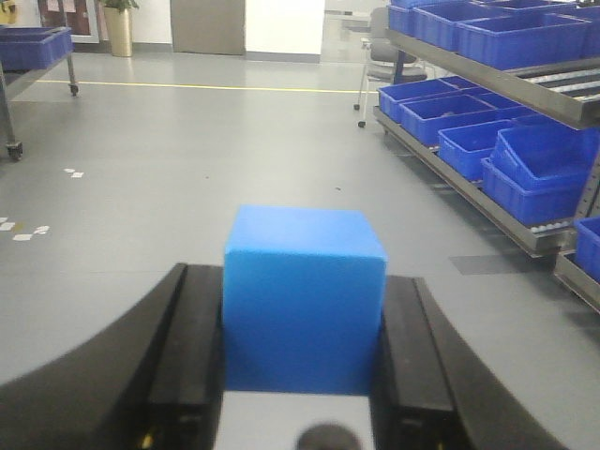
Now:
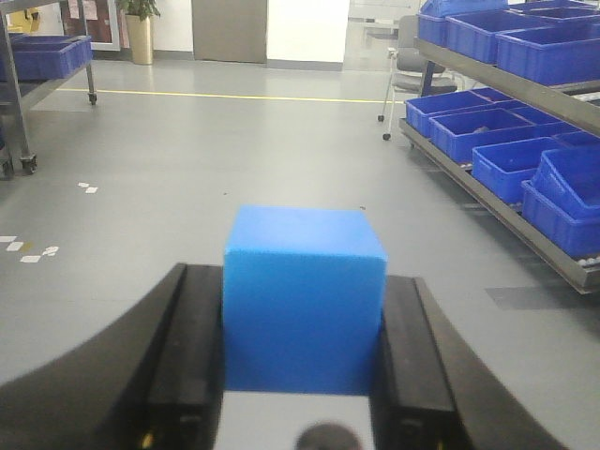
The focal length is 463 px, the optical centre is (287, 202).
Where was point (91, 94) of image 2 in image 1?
[72, 85]
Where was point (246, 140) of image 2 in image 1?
[226, 128]
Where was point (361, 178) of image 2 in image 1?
[337, 162]
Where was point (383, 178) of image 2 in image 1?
[358, 162]
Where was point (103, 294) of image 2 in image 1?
[94, 268]
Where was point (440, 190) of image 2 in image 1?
[410, 172]
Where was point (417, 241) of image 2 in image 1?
[388, 217]
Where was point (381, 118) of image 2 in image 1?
[356, 107]
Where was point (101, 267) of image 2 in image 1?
[91, 244]
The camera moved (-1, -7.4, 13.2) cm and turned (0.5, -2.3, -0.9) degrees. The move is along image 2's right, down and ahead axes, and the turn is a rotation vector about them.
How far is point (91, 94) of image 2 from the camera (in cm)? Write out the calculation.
Match in image 1: (72, 85)
Lens distortion: small
Without the rotation = (72, 85) rotated by (-0.5, 2.3, 0.9) degrees = (96, 88)
Parallax in y = 88 - 94 = -6 px, too small to triangulate
Estimated depth ~ 364.7 cm
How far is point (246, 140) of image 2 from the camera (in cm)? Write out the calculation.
Match in image 1: (226, 128)
Lens distortion: small
Without the rotation = (226, 128) rotated by (-0.5, 2.3, 0.9) degrees = (246, 132)
Parallax in y = 132 - 140 = -8 px, too small to triangulate
Estimated depth ~ 315.7 cm
